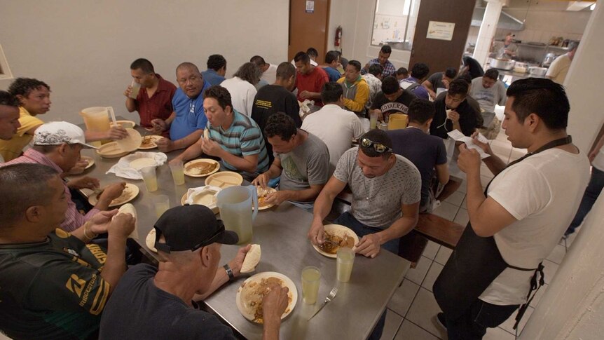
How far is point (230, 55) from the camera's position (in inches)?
215

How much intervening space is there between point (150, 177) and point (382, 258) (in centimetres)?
167

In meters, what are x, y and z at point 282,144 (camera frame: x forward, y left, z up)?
(2.21, 0.15, 0.19)

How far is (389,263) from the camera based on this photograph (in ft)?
5.21

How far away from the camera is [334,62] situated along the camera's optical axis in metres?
5.75

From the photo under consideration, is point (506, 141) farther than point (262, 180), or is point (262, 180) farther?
point (506, 141)

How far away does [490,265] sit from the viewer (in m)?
1.52

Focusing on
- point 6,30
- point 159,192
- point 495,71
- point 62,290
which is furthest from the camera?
point 495,71

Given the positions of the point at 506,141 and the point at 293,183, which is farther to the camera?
the point at 506,141

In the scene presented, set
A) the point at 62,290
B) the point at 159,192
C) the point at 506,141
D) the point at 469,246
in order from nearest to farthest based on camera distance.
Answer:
the point at 62,290 < the point at 469,246 < the point at 159,192 < the point at 506,141

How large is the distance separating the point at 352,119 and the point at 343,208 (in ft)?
3.03

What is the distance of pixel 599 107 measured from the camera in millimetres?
3418

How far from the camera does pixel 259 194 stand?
213cm

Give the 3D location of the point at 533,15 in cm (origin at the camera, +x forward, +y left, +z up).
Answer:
(873, -694, 462)

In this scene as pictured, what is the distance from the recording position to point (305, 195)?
2268mm

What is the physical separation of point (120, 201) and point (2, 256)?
0.87 m

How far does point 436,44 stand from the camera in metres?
6.74

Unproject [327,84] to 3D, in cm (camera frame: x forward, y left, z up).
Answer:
(328, -29, 96)

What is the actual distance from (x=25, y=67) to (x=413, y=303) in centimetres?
501

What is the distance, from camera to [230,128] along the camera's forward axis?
259cm

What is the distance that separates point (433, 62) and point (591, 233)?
22.1 feet

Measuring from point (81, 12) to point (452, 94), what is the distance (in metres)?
4.65

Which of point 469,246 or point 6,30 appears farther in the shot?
point 6,30
